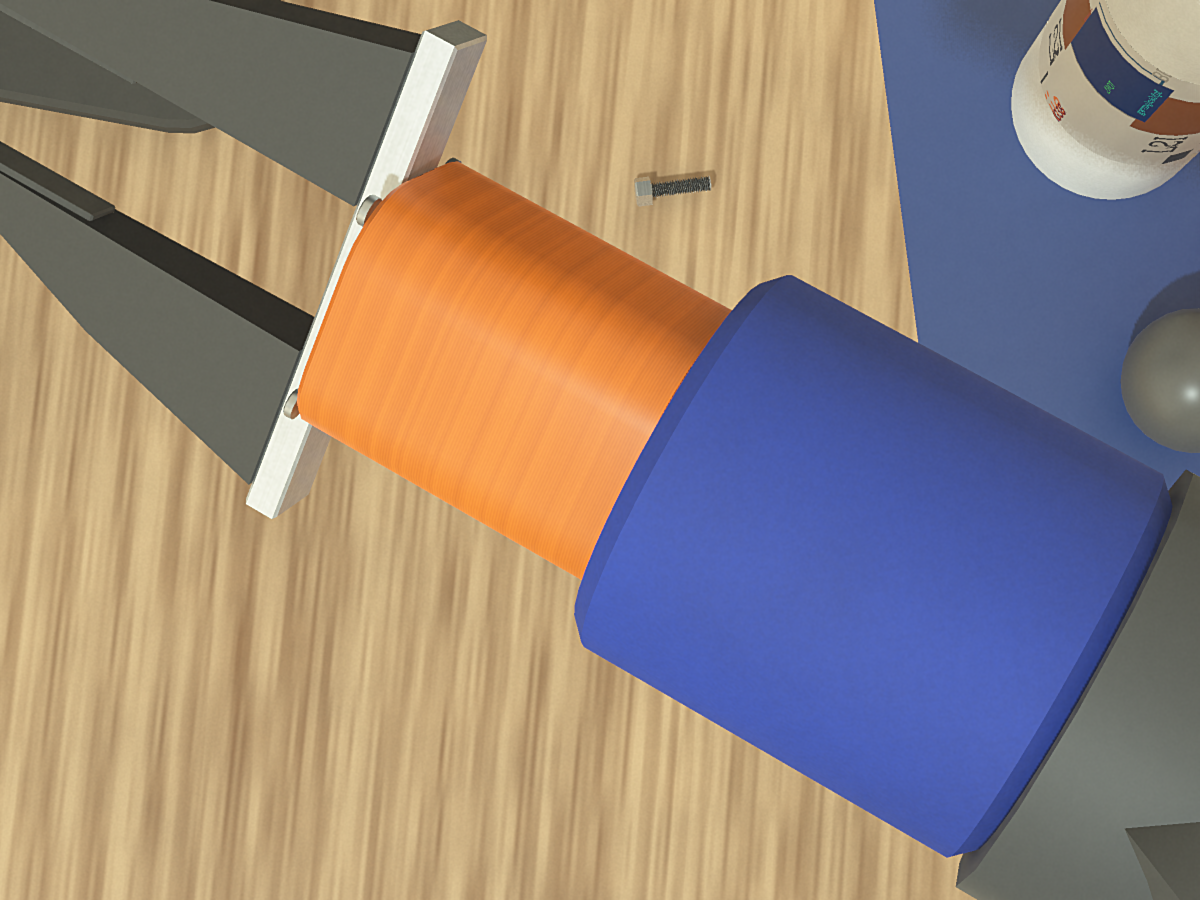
Say how far the bolt at <667, 188> is from point <1178, 94>.
Options: 28.3 centimeters | 16.3 centimeters | 49.3 centimeters
16.3 centimeters

Which is farther from the spot the photo was taken from, point <754, 582> or the bolt at <667, 188>?
Options: point <754, 582> | the bolt at <667, 188>
the bolt at <667, 188>

Compare the depth of point <583, 171> and point <1195, 16>; which is closer to the camera?
Options: point <583, 171> | point <1195, 16>
point <1195, 16>

From this vantage point, how far off is point <1125, 111>?
Options: 26.1 centimeters | 56.9 centimeters
56.9 centimeters

Find the distance between point <1140, 385> and the camera.
Options: 6.1 centimeters | 60.8 centimeters | 13.2 centimeters | 28.3 centimeters
60.8 centimeters

Please estimate how far point <754, 582> lies from point <1125, 111>.
Options: 18.5 centimeters | 32.9 centimeters | 58.5 centimeters | 104.0 centimeters
32.9 centimeters

How far is point <78, 70> from me, looking through this camera?
Options: 101.3 centimeters | 40.5 centimeters | 64.0 centimeters
64.0 centimeters

Report the depth value at point <1178, 94>.
Options: 54.3 centimeters | 26.5 centimeters
54.3 centimeters

